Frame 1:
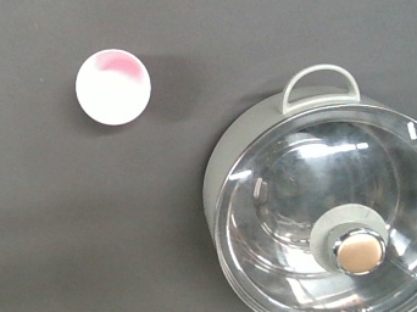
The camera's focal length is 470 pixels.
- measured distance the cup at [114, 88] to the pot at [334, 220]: 27.2 centimetres
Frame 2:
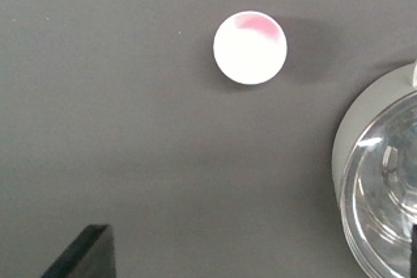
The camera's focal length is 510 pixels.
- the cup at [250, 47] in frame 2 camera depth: 58.5 centimetres
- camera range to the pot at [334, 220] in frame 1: 42.6 centimetres
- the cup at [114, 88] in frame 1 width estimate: 8.5 centimetres
